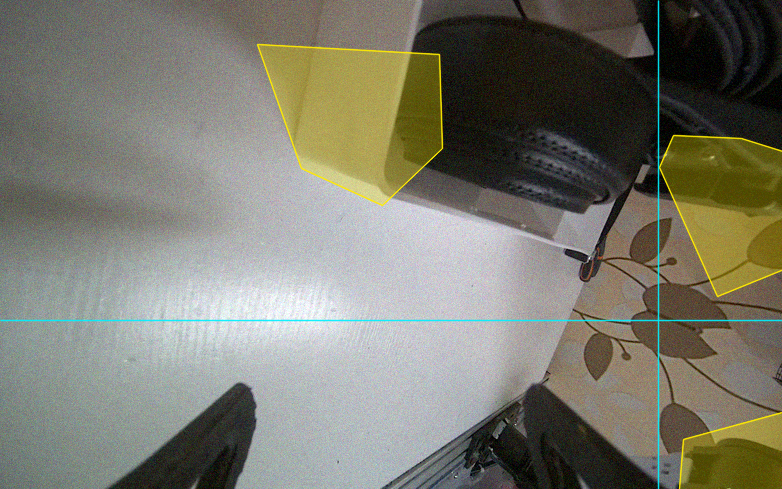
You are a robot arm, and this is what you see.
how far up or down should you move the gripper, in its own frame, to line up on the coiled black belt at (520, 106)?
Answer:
Up by 8.5 cm
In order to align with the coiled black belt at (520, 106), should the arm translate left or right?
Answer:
Right
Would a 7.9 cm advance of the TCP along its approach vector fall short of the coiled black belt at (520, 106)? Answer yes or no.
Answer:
No
